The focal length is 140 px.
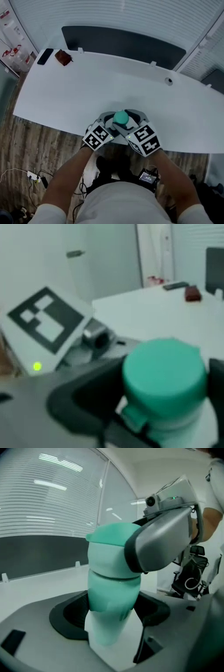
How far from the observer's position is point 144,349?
96mm

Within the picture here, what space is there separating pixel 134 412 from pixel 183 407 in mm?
29

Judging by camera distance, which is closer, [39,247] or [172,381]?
[172,381]

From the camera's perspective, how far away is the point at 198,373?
7.2cm

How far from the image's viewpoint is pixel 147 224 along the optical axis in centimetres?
164.5

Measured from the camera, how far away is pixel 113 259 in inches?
65.74

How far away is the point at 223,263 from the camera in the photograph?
39.0 centimetres

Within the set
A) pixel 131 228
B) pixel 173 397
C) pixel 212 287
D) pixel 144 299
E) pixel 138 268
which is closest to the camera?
pixel 173 397

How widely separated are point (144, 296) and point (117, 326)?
0.302 metres

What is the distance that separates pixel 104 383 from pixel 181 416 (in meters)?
0.050

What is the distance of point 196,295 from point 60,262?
5.633 feet

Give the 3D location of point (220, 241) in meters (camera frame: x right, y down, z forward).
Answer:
(0.461, -0.400, 0.379)

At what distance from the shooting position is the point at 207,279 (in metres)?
0.537

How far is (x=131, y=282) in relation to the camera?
186.9cm

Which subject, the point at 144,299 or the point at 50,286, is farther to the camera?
the point at 144,299

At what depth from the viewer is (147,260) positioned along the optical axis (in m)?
1.980

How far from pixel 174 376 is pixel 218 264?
2.071 ft

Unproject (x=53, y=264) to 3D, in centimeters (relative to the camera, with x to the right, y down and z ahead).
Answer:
(-79.7, -85.1, 166.9)

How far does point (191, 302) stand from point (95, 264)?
4.915ft

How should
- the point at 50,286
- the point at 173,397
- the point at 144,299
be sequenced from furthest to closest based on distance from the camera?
the point at 144,299, the point at 50,286, the point at 173,397

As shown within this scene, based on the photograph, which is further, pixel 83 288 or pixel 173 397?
pixel 83 288

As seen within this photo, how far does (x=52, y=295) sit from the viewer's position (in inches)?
5.41

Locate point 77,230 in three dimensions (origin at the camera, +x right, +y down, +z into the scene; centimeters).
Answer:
(-51.4, -122.0, 144.5)
